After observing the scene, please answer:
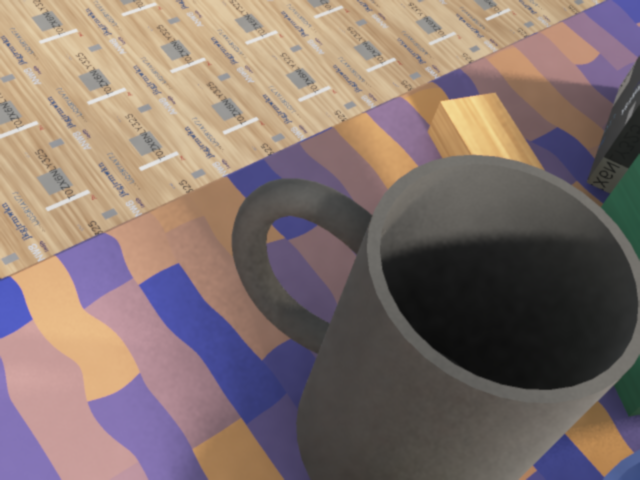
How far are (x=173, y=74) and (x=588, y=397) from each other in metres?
1.47

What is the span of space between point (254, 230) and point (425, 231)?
0.152 ft

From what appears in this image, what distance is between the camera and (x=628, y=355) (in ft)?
0.65

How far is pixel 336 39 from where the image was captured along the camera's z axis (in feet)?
5.66

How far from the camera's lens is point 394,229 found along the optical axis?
0.23 meters

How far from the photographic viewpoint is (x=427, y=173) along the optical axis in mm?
218

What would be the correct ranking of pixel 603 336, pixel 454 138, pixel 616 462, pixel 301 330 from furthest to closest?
pixel 454 138, pixel 616 462, pixel 301 330, pixel 603 336

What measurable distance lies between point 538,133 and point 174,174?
1.14 meters

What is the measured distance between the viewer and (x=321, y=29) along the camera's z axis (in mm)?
1734

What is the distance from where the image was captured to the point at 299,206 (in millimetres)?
224

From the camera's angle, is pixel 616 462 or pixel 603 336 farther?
pixel 616 462

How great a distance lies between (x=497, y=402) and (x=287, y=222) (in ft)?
0.48

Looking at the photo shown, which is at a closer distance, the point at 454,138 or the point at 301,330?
the point at 301,330

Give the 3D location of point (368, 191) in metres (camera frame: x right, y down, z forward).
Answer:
(0.018, -0.018, 0.335)

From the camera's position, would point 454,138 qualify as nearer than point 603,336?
No

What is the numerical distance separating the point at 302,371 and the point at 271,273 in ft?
0.13

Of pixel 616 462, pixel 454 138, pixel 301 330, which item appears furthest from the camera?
pixel 454 138

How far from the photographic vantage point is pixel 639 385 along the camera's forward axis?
0.957 ft

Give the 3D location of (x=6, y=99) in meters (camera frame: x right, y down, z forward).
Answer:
(-0.519, -0.232, 1.484)

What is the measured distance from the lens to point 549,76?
1.293 feet

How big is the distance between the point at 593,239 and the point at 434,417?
6.3 cm

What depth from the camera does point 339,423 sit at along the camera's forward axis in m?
0.23

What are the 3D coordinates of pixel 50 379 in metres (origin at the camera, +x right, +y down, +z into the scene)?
(-0.081, 0.042, 0.269)
